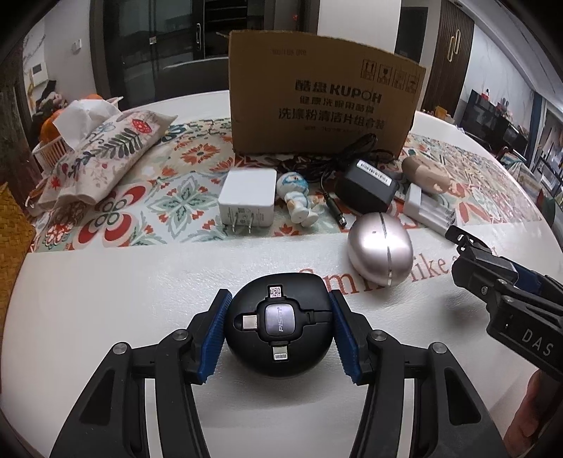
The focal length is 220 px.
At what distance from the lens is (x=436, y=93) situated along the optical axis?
5.612 ft

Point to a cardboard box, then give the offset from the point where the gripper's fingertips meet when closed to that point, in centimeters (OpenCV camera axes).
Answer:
(323,97), offset (4.7, -18.5, 5.8)

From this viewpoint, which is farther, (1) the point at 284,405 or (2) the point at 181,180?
(2) the point at 181,180

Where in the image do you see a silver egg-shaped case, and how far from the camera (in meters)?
(380, 242), 0.134 meters

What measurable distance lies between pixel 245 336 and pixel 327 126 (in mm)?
227

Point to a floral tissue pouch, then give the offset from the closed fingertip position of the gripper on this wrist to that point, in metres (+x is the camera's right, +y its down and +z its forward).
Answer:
[101, 154], offset (-0.203, -0.132, 0.041)

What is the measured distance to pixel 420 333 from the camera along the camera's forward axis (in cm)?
12.0

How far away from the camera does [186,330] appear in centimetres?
7.7

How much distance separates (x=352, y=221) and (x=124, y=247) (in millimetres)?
205

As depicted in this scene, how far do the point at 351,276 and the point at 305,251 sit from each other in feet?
0.130

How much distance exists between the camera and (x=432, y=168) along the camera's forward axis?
0.204 m

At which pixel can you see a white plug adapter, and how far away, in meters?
(246,200), 0.161 meters

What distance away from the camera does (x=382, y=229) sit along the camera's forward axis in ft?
0.461

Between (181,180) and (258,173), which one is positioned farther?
(181,180)

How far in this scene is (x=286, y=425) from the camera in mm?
87

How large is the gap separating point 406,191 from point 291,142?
0.489 ft

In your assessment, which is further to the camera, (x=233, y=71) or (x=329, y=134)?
(x=329, y=134)

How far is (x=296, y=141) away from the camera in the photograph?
233 mm

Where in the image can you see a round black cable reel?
(280, 324)

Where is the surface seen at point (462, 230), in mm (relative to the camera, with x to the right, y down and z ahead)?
(153, -7, 132)

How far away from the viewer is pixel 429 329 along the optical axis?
0.121 meters

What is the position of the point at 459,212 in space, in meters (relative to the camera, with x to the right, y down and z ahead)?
(0.240, -0.036, 0.212)
